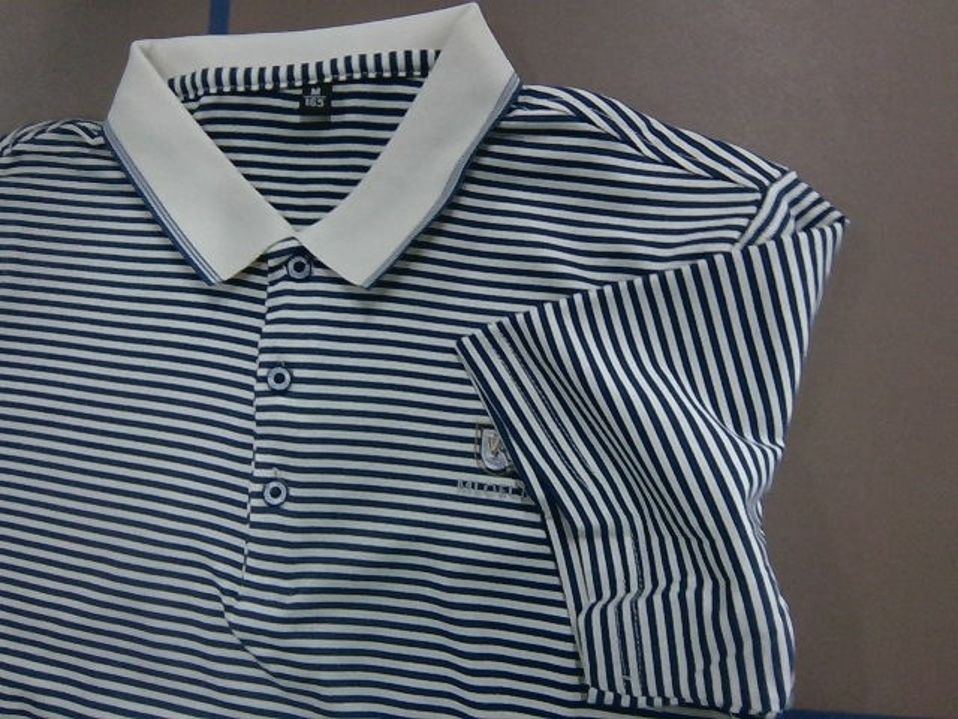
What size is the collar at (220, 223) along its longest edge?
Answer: 15.9 cm
